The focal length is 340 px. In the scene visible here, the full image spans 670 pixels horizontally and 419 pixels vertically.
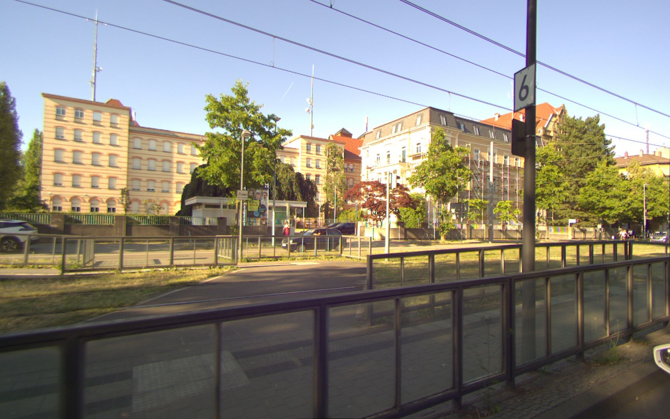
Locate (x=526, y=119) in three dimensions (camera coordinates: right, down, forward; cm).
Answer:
(186, -88, 339)

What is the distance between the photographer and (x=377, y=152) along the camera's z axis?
59164mm

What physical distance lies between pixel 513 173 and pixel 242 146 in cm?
5301

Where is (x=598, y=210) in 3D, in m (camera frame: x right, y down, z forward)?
(36.25, -0.21, 47.72)

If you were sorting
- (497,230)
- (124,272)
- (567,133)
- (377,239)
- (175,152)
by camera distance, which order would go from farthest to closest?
(175,152), (567,133), (497,230), (377,239), (124,272)

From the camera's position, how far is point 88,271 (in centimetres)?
878

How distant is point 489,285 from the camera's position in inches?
302

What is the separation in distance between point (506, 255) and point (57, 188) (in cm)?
7235

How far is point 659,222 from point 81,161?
118267 millimetres

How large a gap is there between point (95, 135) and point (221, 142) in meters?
55.5

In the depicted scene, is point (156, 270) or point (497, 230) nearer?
point (156, 270)

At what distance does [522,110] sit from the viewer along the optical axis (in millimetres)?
3402

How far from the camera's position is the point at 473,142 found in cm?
5539

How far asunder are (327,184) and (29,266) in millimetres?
64763

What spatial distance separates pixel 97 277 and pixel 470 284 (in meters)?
8.62

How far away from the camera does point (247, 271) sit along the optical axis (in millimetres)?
9206

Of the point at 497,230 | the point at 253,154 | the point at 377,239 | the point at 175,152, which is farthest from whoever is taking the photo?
the point at 175,152

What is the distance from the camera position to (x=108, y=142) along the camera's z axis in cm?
6398

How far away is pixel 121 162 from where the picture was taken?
6506cm

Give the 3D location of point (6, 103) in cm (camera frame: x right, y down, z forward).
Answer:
(-5826, -1825, 6046)

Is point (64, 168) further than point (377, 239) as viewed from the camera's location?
Yes

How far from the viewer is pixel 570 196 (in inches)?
2259

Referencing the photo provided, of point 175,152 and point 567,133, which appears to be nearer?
point 567,133
